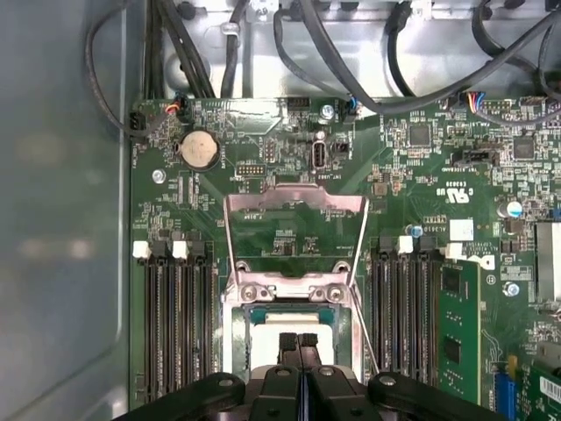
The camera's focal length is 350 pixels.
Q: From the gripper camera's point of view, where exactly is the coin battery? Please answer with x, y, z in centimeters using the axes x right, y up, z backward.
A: (-4.3, 3.5, -18.9)
